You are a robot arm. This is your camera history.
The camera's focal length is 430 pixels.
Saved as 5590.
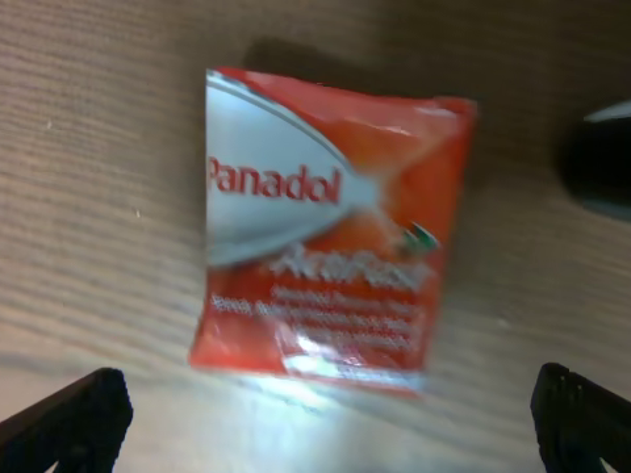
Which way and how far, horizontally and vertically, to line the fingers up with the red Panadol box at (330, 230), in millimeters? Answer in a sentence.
Go 4mm to the right and 24mm up.
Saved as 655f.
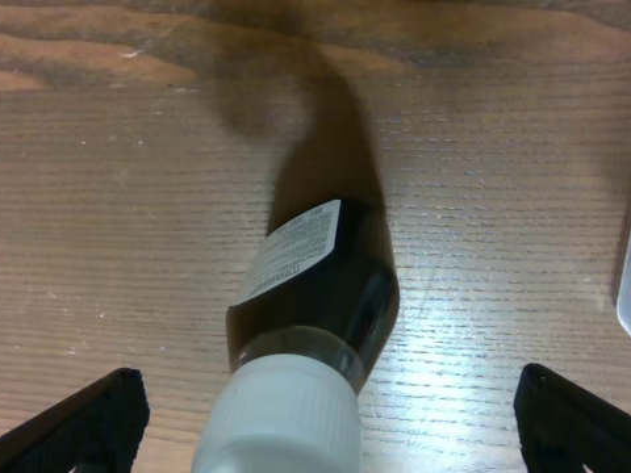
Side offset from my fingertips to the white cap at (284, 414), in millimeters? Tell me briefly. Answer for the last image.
5mm to the left, approximately.
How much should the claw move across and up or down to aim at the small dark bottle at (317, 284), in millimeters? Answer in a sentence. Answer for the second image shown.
Slide 0mm to the right and 17mm up.
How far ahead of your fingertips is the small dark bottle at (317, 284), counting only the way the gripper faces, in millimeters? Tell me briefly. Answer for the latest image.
Around 17mm to go.
